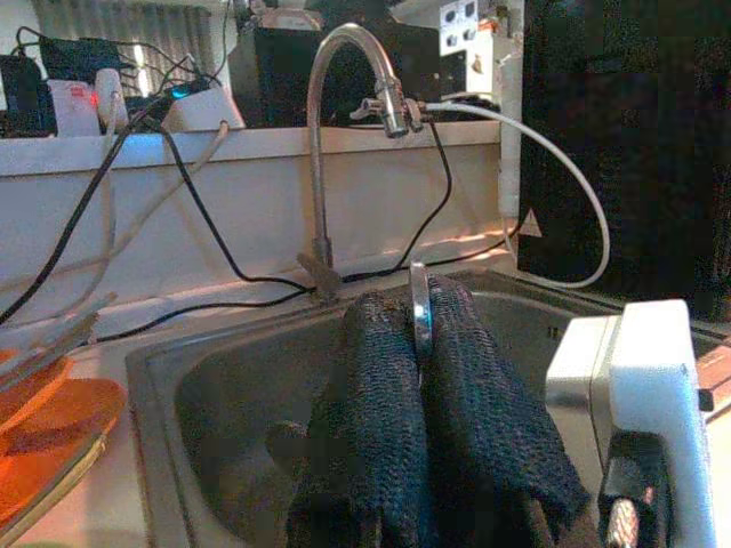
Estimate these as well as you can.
- viewer distance to the spot at pixel (199, 363) (mm): 484
- camera range to the spot at pixel (528, 34) (mm): 598
- camera range gap the spot at pixel (523, 287) over the spot at pixel (640, 247) (mm): 112
- point-to-point distance the spot at pixel (332, 194)–the spot at pixel (22, 131) (mm): 363
- d(the spot at pixel (523, 287), the spot at pixel (199, 363)) (mm): 439
- lens-to-spot at pixel (332, 194) distance (mm): 647
- distance from camera to the spot at pixel (22, 131) (mm): 486
- the spot at pixel (528, 34) distance from the spot at pixel (165, 88) (mm): 465
